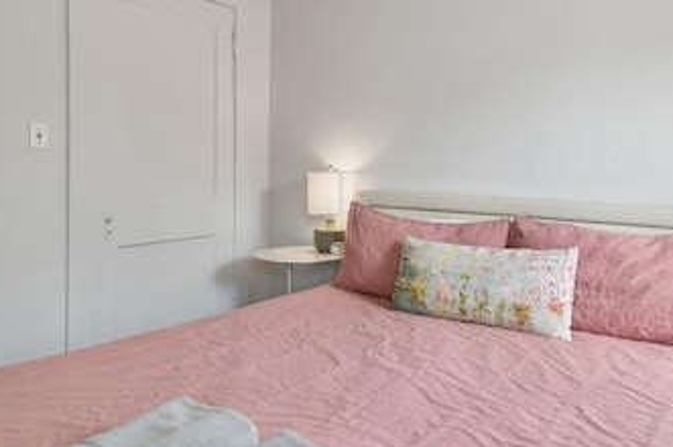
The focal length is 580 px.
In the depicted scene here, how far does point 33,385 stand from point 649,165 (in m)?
2.32

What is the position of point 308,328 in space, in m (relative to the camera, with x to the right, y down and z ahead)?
(-0.08, 0.37, 2.23)

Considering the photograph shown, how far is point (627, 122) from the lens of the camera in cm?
238

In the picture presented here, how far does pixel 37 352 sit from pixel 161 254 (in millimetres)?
712

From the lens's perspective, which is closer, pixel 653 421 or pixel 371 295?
pixel 653 421

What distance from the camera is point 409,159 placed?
125 inches

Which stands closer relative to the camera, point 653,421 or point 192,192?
point 653,421

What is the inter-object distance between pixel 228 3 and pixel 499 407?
2.86 meters

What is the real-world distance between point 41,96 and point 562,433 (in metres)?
2.54

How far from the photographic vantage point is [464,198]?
115 inches

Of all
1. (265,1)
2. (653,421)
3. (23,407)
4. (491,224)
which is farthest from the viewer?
(265,1)

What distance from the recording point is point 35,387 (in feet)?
5.67

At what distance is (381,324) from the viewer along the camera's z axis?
2.25 m

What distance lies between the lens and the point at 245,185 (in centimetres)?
375

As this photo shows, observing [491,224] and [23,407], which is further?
[491,224]

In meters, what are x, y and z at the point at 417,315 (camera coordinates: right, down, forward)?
(0.34, 0.36, 2.33)

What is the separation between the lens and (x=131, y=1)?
3.05 meters

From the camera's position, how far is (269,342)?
208cm

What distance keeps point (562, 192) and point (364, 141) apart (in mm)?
1217

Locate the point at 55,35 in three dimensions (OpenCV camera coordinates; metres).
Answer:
(-1.23, -0.86, 2.79)

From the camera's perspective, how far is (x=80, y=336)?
3061mm

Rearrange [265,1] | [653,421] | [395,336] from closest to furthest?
[653,421] < [395,336] < [265,1]

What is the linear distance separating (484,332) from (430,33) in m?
1.69
